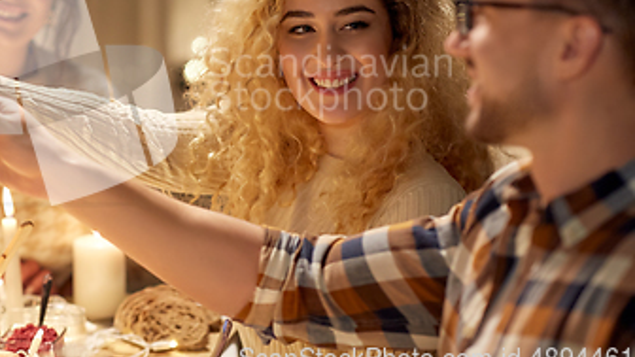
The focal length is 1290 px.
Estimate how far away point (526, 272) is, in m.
1.208
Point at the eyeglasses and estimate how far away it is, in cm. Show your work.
Pixel: (532, 6)
Endpoints: (456, 12), (605, 27)
Apparent size = √((605 - 456)² + (27 - 12)²) = 150 px
Physical size ≈ 14.4 cm
Depth = focal length × physical size / apparent size = 1290 × 14.4 / 150 = 123.8 cm
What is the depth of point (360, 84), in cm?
169.0
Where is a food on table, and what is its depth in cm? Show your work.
Pixel: (167, 318)
Endpoints: (118, 308), (216, 327)
Apparent size = √((216 - 118)² + (327 - 308)²) = 100 px
Physical size ≈ 13.0 cm
Depth = focal length × physical size / apparent size = 1290 × 13.0 / 100 = 167.7 cm
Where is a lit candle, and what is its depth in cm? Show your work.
Pixel: (16, 259)
Endpoints: (6, 189), (16, 306)
Apparent size = √((16 - 6)² + (306 - 189)²) = 117 px
Physical size ≈ 14.7 cm
Depth = focal length × physical size / apparent size = 1290 × 14.7 / 117 = 162.1 cm
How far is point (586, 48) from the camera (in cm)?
115.3
